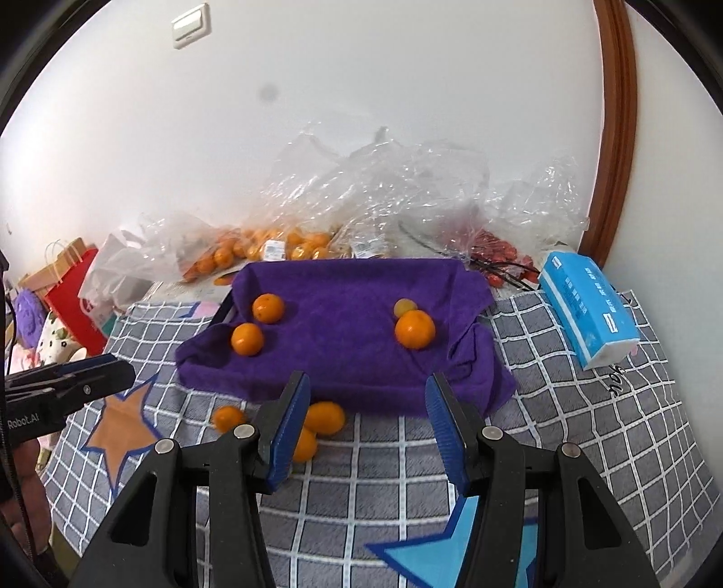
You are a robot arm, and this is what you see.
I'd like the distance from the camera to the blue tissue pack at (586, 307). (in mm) 246
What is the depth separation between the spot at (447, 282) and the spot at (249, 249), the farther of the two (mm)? 113
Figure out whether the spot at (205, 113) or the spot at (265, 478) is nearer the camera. spot at (265, 478)
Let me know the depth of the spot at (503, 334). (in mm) 310
